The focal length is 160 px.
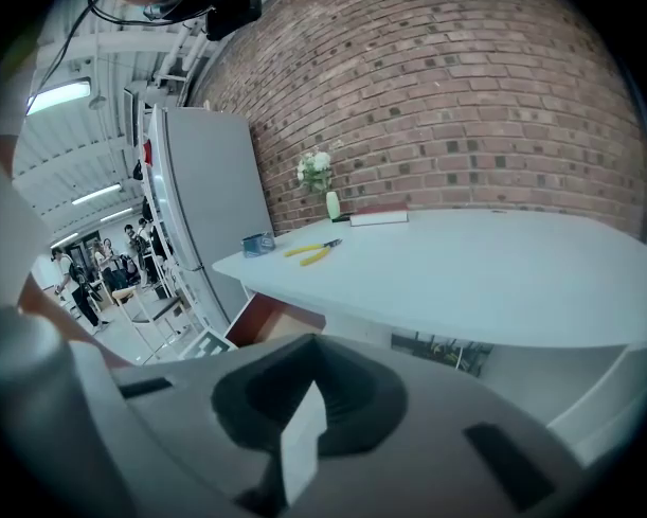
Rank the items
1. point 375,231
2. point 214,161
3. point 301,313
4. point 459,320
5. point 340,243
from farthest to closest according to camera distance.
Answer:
point 214,161 → point 301,313 → point 375,231 → point 340,243 → point 459,320

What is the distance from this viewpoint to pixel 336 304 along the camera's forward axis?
6.08 inches

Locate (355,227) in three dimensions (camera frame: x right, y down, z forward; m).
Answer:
(0.094, -0.094, 0.462)

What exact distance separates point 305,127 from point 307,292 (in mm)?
839

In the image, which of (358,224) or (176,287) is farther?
(176,287)

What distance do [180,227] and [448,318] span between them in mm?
855

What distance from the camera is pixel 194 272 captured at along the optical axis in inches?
24.32

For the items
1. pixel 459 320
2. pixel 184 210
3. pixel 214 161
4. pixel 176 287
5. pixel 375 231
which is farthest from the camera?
pixel 176 287

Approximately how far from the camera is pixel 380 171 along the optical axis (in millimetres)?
585

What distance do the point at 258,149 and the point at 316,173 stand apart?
0.542 m

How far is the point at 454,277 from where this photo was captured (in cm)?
14.8

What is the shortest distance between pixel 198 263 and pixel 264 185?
62.9 cm

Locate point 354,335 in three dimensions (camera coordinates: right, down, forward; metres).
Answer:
(0.074, 0.184, 0.361)

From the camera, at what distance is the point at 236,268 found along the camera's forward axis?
1.051 ft

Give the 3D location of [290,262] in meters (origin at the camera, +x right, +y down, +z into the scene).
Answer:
(-0.060, 0.006, 0.286)

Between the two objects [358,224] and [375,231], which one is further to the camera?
[358,224]

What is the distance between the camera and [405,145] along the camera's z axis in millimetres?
495

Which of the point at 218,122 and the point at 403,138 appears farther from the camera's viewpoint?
the point at 218,122

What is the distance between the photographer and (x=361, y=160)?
60.6 centimetres

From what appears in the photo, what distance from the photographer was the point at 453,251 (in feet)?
0.654

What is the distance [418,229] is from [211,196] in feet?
2.786

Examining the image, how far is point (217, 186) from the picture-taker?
0.664m

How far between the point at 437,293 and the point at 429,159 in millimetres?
594
